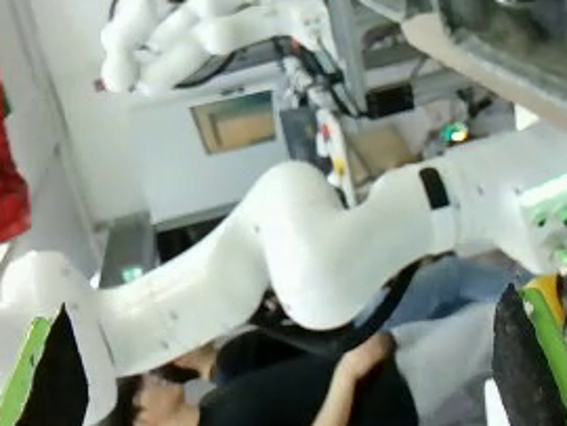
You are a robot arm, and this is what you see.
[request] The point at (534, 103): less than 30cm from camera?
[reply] Nope
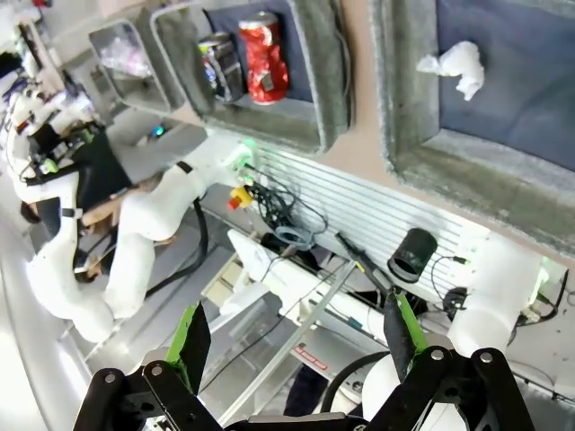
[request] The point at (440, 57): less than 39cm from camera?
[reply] Yep
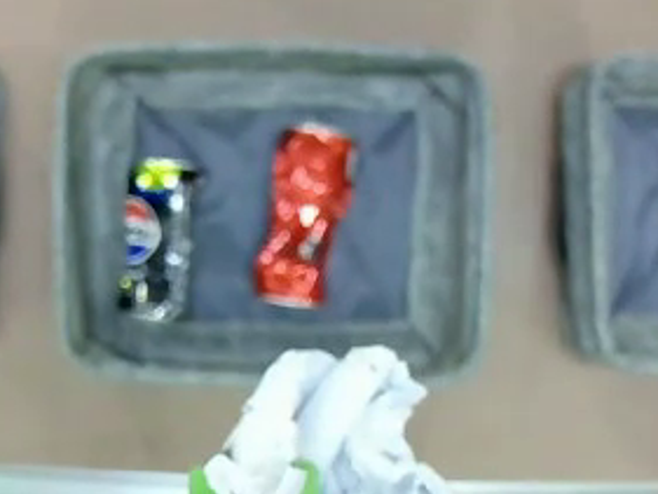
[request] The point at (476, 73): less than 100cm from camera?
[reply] Yep
